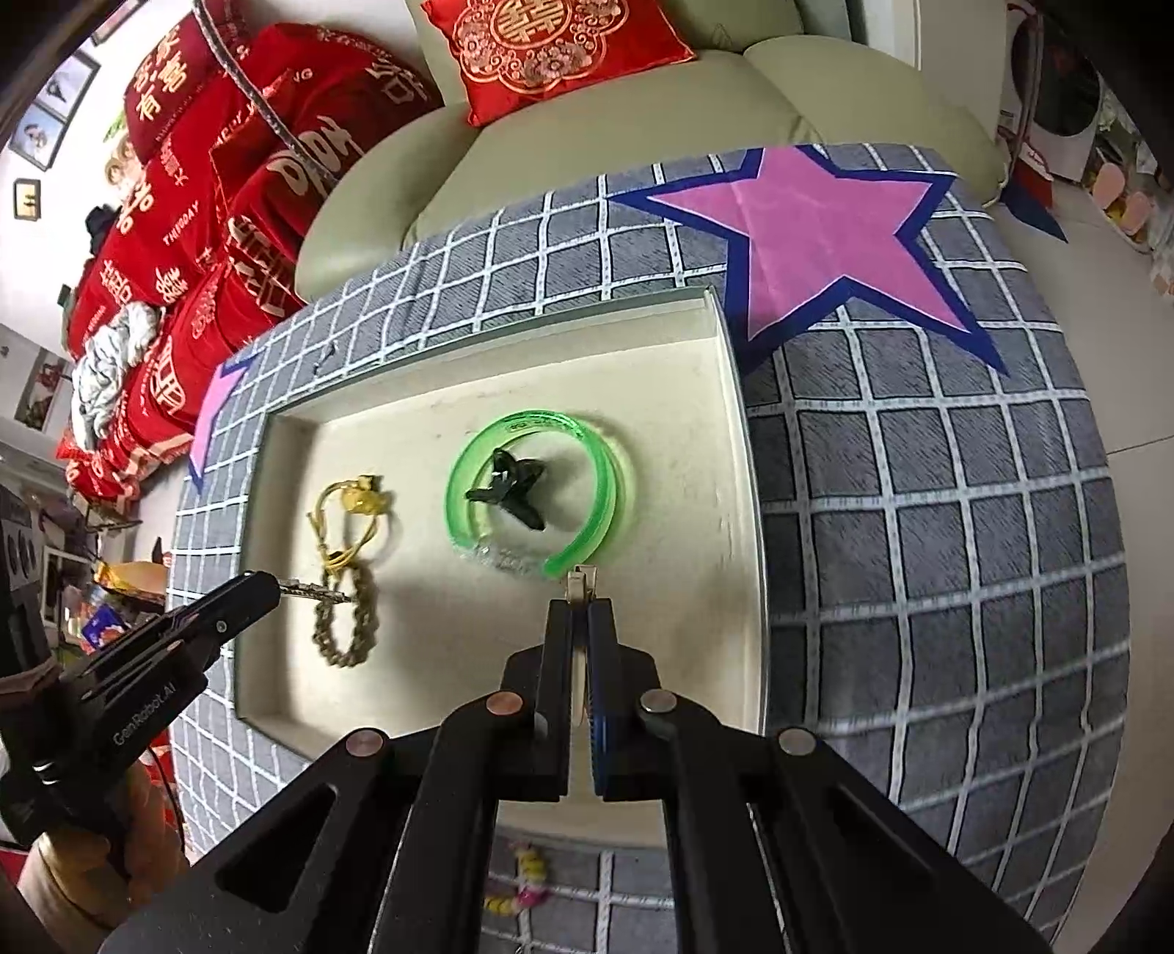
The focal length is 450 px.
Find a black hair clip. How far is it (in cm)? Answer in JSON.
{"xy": [511, 478], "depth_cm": 18.8}
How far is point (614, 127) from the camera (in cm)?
41.6
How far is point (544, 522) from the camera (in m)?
0.19
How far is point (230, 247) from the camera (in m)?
0.57
